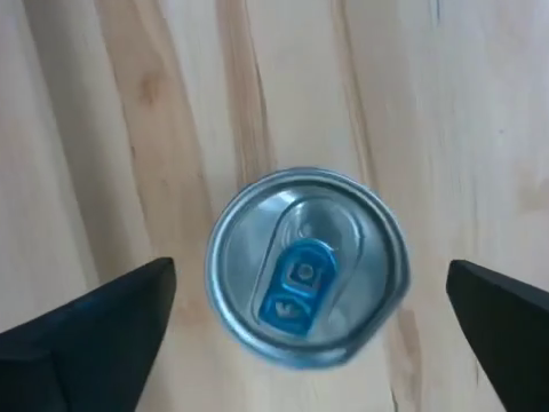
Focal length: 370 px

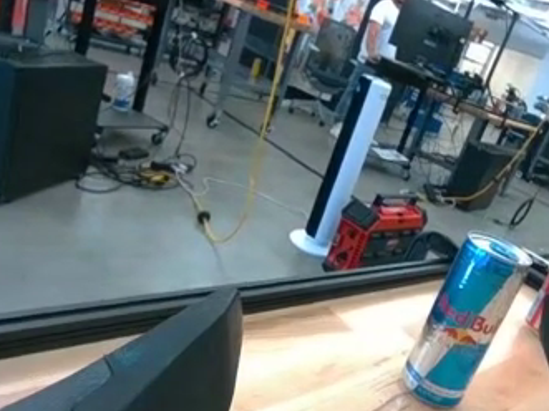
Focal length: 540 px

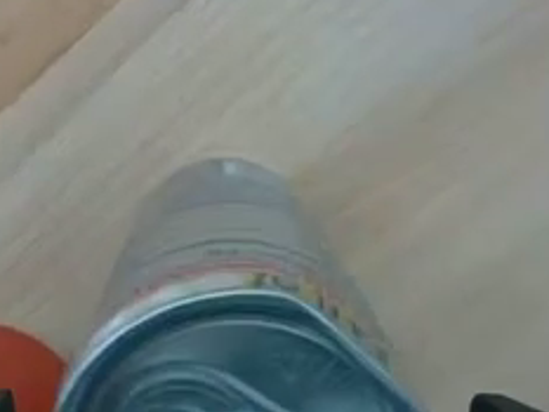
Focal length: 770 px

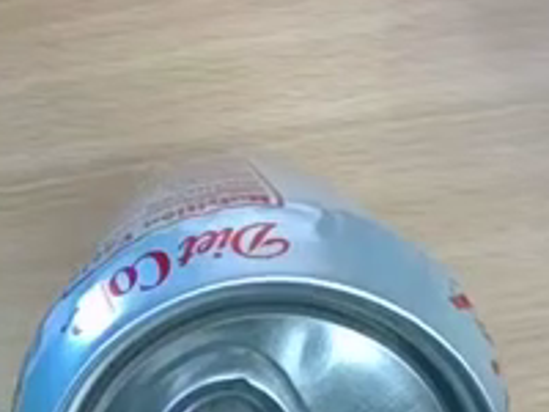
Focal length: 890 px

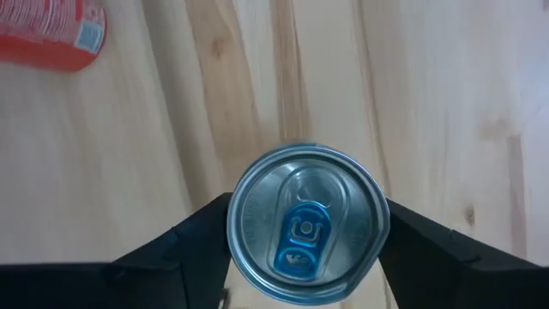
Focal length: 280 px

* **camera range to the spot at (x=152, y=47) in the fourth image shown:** 21 centimeters
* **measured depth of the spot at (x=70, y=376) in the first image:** 6 centimeters
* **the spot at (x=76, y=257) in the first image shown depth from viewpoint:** 19 centimeters
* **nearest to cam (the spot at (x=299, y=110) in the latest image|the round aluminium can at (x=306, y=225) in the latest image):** the round aluminium can at (x=306, y=225) in the latest image
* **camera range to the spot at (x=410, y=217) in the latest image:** 8 centimeters
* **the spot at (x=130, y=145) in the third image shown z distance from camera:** 22 centimeters
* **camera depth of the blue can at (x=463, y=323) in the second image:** 37 centimeters
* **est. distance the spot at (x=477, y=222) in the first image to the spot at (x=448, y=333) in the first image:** 7 centimeters
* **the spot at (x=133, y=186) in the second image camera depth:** 272 centimeters
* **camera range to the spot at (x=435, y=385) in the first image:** 24 centimeters
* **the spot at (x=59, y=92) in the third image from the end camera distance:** 26 centimeters
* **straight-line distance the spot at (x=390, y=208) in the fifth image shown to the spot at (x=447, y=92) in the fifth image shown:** 19 centimeters
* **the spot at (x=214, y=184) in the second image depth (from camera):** 308 centimeters
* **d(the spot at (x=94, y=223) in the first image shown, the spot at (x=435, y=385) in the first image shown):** 24 centimeters
